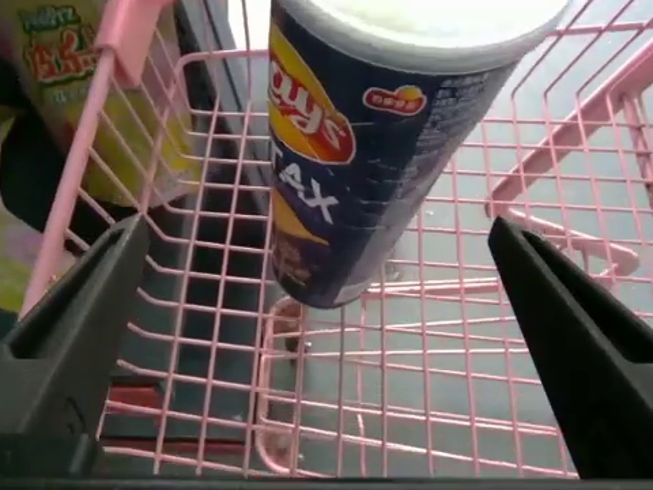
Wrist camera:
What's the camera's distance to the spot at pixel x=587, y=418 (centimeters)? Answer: About 8.7 cm.
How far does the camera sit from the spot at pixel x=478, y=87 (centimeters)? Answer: Depth: 10.6 cm.
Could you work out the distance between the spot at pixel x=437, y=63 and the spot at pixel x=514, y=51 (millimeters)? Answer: Around 17 mm, point to point.
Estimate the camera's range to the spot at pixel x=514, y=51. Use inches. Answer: 3.8 in or so.
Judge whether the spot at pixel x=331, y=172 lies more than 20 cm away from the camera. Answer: no
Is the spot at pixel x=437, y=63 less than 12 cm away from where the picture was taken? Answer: yes
